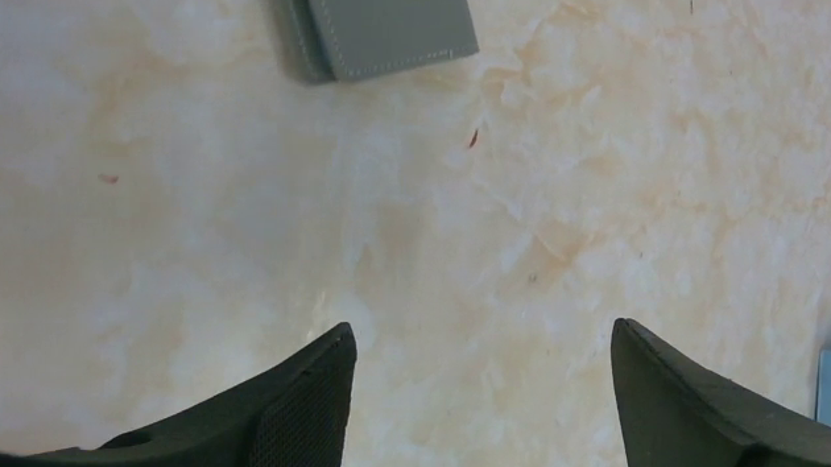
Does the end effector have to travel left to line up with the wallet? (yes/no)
yes
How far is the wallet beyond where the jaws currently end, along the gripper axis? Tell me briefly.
It's 121 mm.
